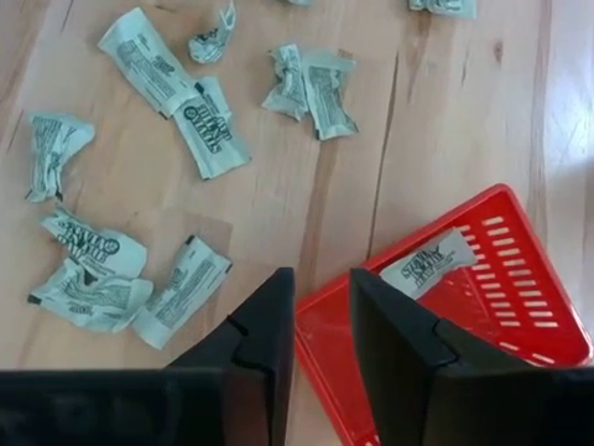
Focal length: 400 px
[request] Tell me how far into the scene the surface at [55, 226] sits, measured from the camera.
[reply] ~20.9 centimetres
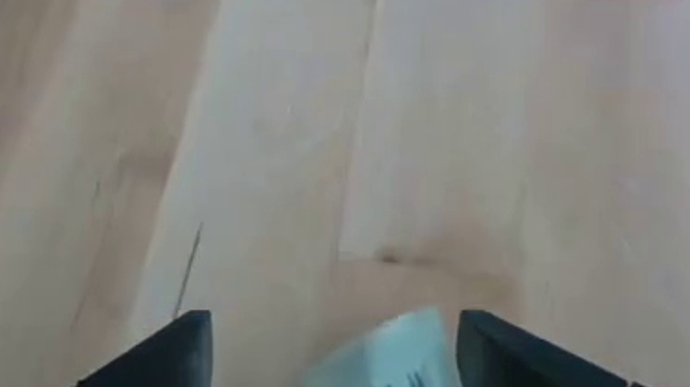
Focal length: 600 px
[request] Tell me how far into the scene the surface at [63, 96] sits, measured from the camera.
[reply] ~16.5 centimetres
